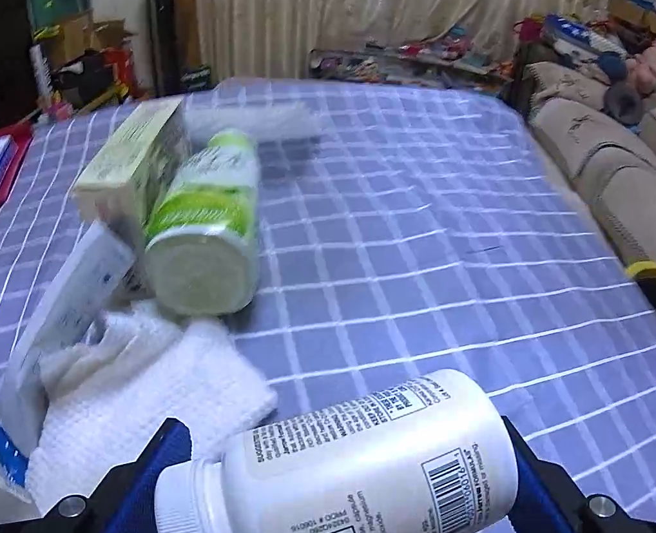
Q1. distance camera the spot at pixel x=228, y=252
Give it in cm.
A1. Around 16.2 centimetres

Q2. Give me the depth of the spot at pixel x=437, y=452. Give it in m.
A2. Around 0.077 metres

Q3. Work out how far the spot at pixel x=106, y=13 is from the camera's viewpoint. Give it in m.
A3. Around 1.680 metres

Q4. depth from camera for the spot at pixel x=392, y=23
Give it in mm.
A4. Around 2350 millimetres

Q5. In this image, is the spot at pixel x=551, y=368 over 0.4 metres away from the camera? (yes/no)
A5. No

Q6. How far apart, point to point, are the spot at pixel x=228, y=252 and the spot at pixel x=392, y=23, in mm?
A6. Around 2804 millimetres

